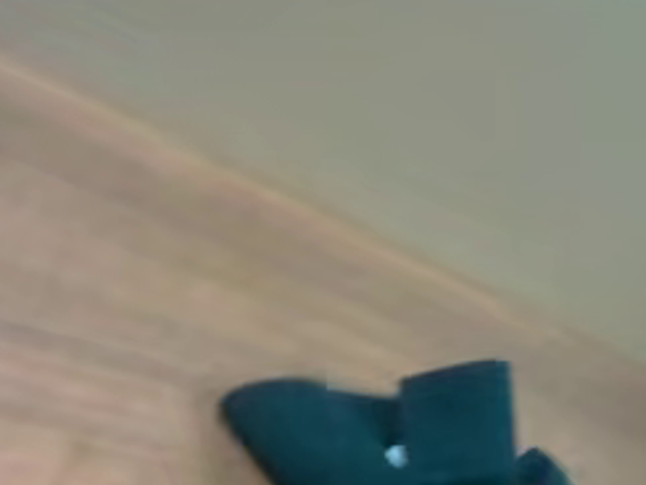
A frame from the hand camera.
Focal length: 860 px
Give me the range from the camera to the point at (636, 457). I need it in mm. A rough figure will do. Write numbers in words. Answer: six hundred forty-five millimetres
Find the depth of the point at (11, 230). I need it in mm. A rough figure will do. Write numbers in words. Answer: four hundred sixty-five millimetres
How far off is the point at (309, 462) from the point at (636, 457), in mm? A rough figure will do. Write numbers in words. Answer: three hundred fifty-eight millimetres
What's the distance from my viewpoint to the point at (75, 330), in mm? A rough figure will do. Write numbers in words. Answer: four hundred thirty-four millimetres
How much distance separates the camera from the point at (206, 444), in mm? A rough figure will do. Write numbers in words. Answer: four hundred twenty-one millimetres
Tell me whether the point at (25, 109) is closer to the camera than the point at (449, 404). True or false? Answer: false
